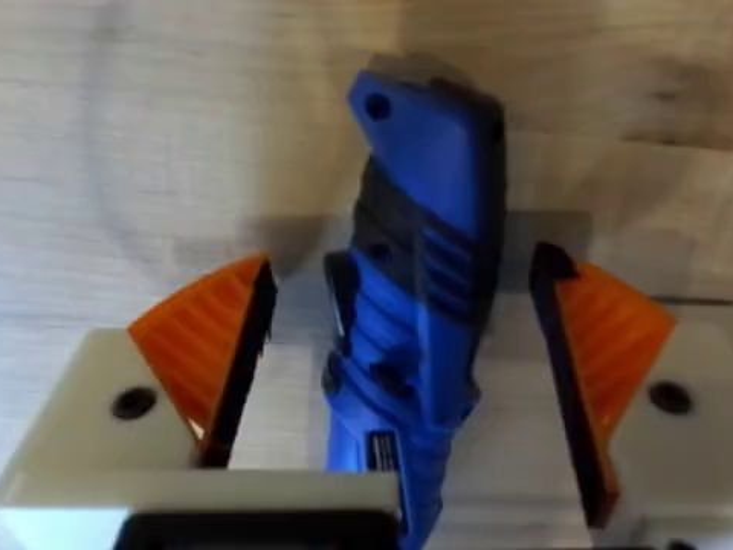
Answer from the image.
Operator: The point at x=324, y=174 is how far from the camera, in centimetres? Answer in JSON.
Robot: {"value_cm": 19.6}
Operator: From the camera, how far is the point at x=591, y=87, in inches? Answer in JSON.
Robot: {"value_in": 7.2}
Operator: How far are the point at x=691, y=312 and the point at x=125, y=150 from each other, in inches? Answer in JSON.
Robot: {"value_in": 8.7}
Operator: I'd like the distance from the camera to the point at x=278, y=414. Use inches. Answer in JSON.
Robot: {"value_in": 9.5}
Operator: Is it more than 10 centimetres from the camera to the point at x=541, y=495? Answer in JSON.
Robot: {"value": true}
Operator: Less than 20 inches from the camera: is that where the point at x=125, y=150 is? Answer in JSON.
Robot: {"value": true}
